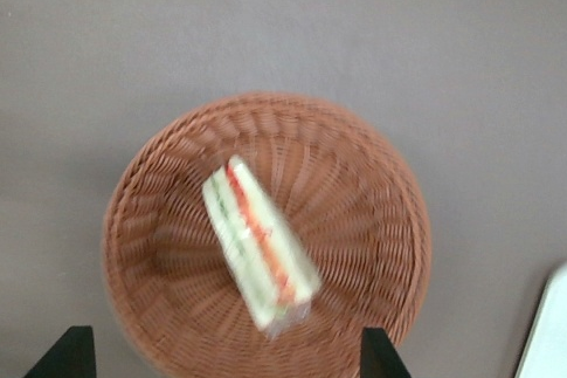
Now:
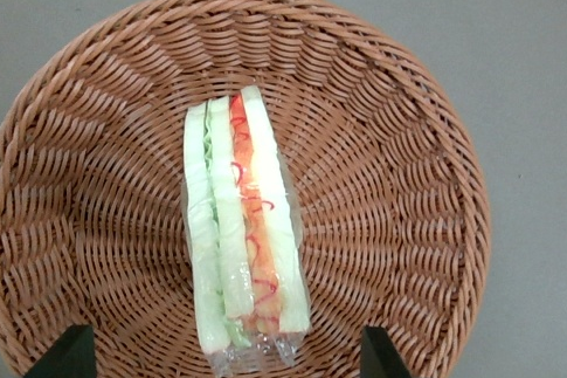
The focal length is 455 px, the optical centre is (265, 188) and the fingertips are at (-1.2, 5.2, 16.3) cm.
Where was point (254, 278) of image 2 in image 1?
[274, 278]
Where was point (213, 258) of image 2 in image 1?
[248, 275]
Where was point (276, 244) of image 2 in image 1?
[279, 255]
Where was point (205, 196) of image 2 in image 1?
[231, 239]
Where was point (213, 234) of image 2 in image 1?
[244, 261]
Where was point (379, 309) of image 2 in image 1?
[366, 287]
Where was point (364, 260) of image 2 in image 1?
[354, 254]
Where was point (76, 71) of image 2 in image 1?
[144, 172]
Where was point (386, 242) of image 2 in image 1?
[368, 241]
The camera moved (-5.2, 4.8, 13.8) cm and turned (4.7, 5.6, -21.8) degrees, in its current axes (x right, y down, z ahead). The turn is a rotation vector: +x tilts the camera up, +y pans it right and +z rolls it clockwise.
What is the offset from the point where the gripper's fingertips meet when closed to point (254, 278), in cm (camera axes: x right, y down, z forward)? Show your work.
Same point in image 1: (274, 278)
Lens distortion: small
With the camera's turn undone = (274, 278) rotated by (-4.7, -5.6, 21.8) degrees = (188, 306)
Parallax in x = 188 - 254 = -66 px
Pixels from centre = 188 - 265 = -77 px
Depth = (focal length · move right - pixels from centre · move ahead) / parallax = (455 · (-5.2) - (-77) · 13.8) / (-66) = (-2366 - (-1062.6)) / (-66) = -1303.4 / (-66) = 19.7 cm
Right of the camera = (x - centre x) · depth / focal length = (254 - 265) · 19.7 / 455 = -0.5 cm
Down from the camera = (y - centre y) · depth / focal length = (278 - 188) · 19.7 / 455 = 3.9 cm
From the fingertips = (right, down, depth) - fingertips = (-0.5, 3.9, 19.7) - (-1.2, 5.2, 16.3) = (0.7, -1.3, 3.4) cm
Between the fingers? no
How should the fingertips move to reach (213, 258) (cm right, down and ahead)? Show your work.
Same point in image 1: (248, 275)
Lens distortion: small
With the camera's turn undone = (248, 275) rotated by (-4.7, -5.6, 21.8) degrees = (164, 293)
Parallax in x = 164 - 213 = -49 px
Pixels from centre = 164 - 265 = -101 px
Depth = (focal length · move right - pixels from centre · move ahead) / parallax = (455 · (-5.2) - (-101) · 13.8) / (-49) = (-2366 - (-1393.8)) / (-49) = -972.2 / (-49) = 19.8 cm
Right of the camera = (x - centre x) · depth / focal length = (213 - 265) · 19.8 / 455 = -2.3 cm
Down from the camera = (y - centre y) · depth / focal length = (258 - 188) · 19.8 / 455 = 3.0 cm
From the fingertips = (right, down, depth) - fingertips = (-2.3, 3.0, 19.8) - (-1.2, 5.2, 16.3) = (-1.1, -2.2, 3.5) cm
Between the fingers? no
